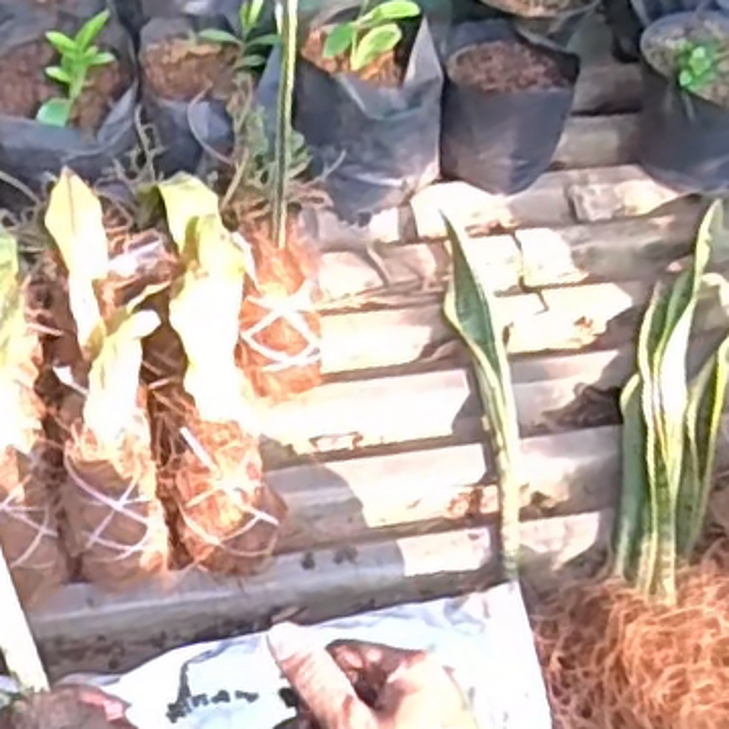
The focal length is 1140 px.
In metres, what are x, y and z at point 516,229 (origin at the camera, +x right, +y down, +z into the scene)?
(0.152, -0.135, 1.161)

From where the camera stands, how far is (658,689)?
0.756 meters

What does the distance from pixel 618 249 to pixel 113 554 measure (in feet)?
1.961

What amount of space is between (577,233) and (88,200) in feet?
1.667

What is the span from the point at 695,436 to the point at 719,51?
1.437 feet

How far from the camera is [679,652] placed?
30.30 inches

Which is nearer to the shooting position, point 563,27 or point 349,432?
point 349,432

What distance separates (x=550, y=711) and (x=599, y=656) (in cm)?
5.2

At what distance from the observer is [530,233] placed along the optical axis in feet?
3.693

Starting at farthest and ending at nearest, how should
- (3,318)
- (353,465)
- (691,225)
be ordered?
1. (691,225)
2. (353,465)
3. (3,318)

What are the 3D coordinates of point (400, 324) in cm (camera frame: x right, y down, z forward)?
(3.3, -3.7, 106.9)

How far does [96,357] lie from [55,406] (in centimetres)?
7.3

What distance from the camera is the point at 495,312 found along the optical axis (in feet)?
3.457

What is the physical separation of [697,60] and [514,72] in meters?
0.170

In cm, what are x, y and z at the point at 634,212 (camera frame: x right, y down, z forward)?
(27.5, -15.4, 118.8)

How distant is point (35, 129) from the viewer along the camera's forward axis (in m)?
1.002

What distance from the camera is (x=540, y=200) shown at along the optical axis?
1.167 meters

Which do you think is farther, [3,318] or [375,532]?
[375,532]

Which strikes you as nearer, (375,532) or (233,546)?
(233,546)

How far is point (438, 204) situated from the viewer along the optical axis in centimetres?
117.7

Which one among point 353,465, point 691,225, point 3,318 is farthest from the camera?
point 691,225

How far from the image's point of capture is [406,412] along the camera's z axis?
995 mm

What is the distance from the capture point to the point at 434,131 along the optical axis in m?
1.124
